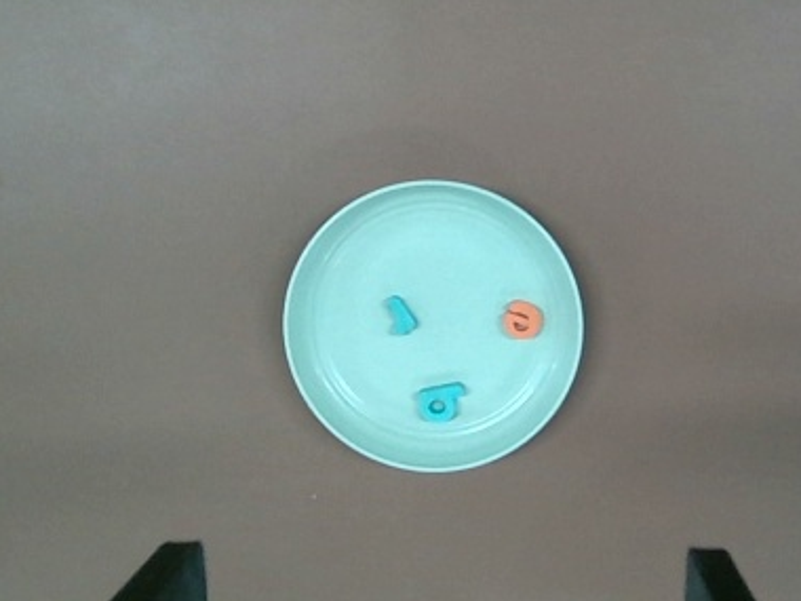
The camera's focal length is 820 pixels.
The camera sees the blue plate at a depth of 560 mm.
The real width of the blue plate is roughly 199 mm.
